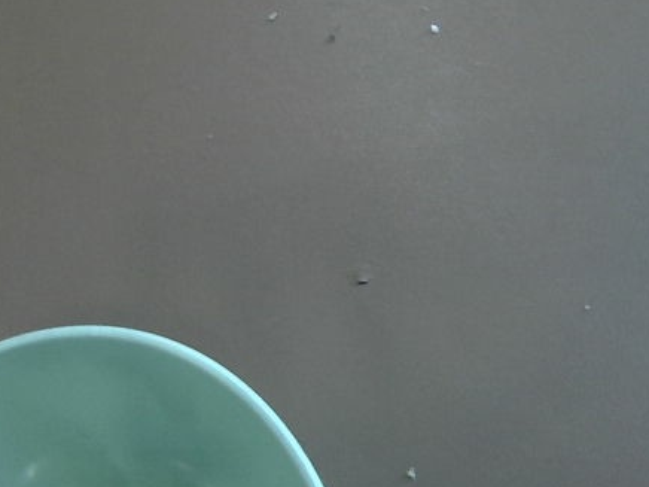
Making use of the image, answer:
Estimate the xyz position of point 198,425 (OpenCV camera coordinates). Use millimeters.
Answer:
(-37, 54, 202)

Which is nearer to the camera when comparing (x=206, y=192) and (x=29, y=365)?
(x=29, y=365)

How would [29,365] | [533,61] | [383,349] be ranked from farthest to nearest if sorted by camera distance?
1. [533,61]
2. [383,349]
3. [29,365]

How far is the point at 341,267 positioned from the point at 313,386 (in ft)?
0.127

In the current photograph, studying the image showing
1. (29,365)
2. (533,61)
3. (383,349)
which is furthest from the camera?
(533,61)

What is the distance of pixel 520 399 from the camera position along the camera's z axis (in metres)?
0.198

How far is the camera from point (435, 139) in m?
0.232

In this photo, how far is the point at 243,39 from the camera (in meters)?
0.259

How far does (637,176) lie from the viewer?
0.216 metres

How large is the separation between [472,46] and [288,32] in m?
0.067

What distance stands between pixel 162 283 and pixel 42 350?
51mm

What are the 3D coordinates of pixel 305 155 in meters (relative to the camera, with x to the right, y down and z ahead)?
(-0.006, -0.030, 0.237)

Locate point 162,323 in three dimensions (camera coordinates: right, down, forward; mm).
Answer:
(-53, 26, 223)

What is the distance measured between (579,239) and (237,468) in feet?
0.405

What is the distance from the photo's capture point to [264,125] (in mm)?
244

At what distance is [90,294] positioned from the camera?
9.07 inches

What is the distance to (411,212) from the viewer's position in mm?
223

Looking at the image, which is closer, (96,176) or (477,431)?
(477,431)

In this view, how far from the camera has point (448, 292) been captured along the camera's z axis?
8.35 inches

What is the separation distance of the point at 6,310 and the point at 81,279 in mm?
28

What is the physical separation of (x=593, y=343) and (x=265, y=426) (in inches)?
3.86

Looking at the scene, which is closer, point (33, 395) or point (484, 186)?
point (33, 395)

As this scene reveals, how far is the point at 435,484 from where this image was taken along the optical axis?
0.193 metres
